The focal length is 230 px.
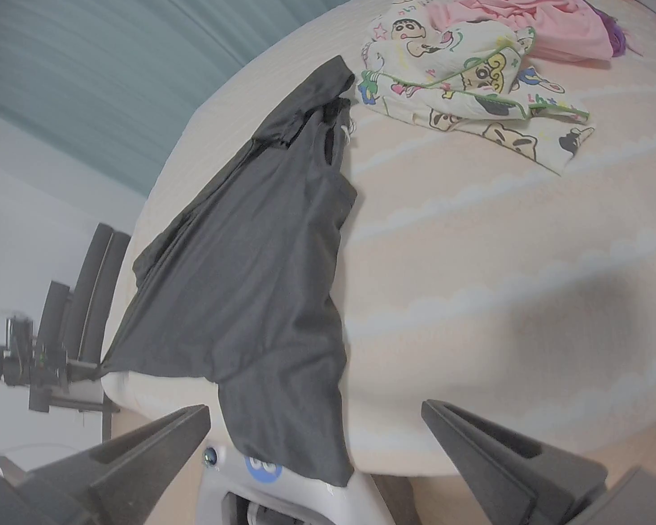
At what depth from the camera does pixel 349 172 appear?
0.763 ft

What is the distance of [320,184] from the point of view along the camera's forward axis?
0.211m

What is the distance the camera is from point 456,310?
0.438ft

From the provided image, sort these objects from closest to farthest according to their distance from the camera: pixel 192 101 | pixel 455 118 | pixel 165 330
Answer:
pixel 455 118 < pixel 165 330 < pixel 192 101

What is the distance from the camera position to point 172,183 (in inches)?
24.83

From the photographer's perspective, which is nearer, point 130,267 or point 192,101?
point 130,267

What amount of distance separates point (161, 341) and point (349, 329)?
0.965ft

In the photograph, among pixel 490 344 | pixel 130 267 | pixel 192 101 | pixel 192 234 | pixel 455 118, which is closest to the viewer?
pixel 490 344

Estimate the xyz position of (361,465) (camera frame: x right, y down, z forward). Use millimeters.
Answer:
(26, 139, 125)

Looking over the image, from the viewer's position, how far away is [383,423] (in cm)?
12.5

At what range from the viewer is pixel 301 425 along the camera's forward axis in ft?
0.452

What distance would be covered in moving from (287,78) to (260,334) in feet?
1.894

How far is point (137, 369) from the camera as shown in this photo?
0.290 metres

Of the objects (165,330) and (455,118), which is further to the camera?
(165,330)

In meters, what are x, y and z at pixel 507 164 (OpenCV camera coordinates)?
(0.141, -0.080, 0.154)

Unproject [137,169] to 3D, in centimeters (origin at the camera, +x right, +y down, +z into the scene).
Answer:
(-174.7, -93.1, 171.3)

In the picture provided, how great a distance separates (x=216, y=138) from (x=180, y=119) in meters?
1.441

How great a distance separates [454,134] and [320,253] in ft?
0.544

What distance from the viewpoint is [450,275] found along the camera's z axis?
0.145m

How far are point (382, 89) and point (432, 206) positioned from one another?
14.2cm

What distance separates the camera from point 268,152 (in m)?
0.324

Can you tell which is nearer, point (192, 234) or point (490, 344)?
point (490, 344)

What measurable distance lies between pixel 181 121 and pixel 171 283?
5.940ft
